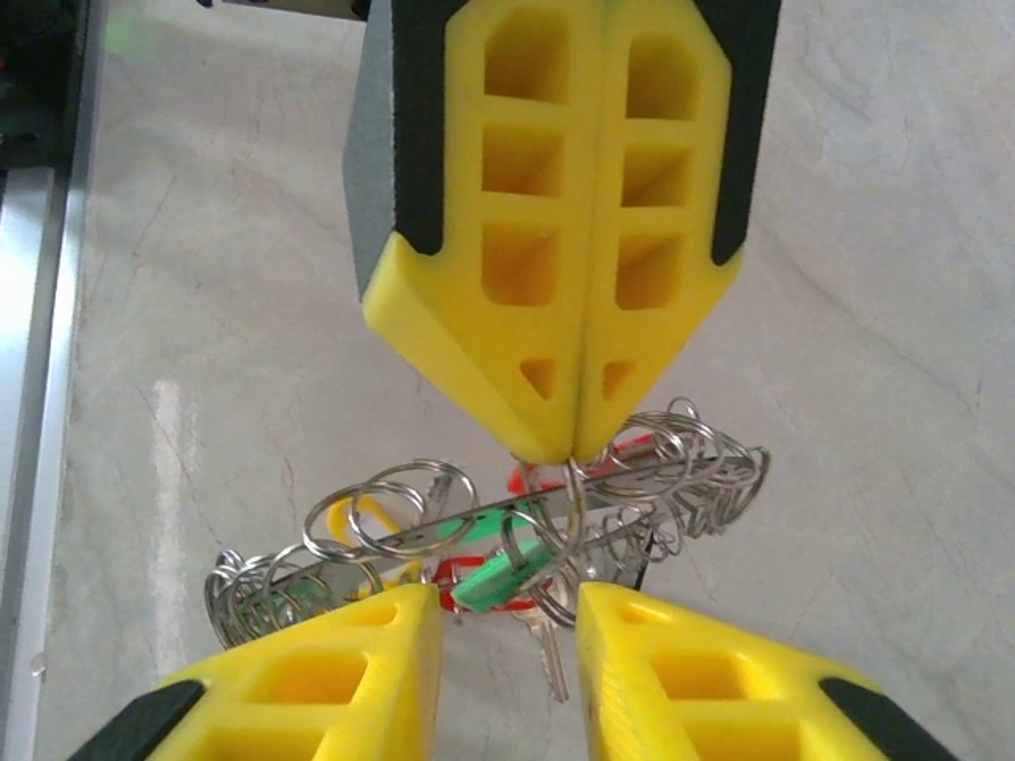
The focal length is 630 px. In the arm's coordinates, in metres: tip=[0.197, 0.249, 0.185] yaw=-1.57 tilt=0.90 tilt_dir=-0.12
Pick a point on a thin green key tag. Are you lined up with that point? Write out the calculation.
Thin green key tag: pixel (495, 582)
Going straight down, the gripper lands at: (443, 648)
Error right in the picture ≈ 0.001 m
Error up in the picture ≈ 0.009 m
Picture right, in the arm's axes = (cos(yaw), sin(yaw)) = (cos(-1.57), sin(-1.57)) = (0.001, -1.000)
Picture up, in the arm's axes = (-sin(yaw), cos(yaw)) = (1.000, 0.001)
Move = error right · picture right + error up · picture up = 0.001 · (0.001, -1.000) + 0.009 · (1.000, 0.001) = (0.009, -0.001) m
Goal = tip + move = (0.197, 0.249) + (0.009, -0.001) = (0.206, 0.248) m
Length of the move = √(0.009² + (-0.001)²) = 0.009 m
Lined up (within 0.02 m)? 0.009 < 0.02, so yes
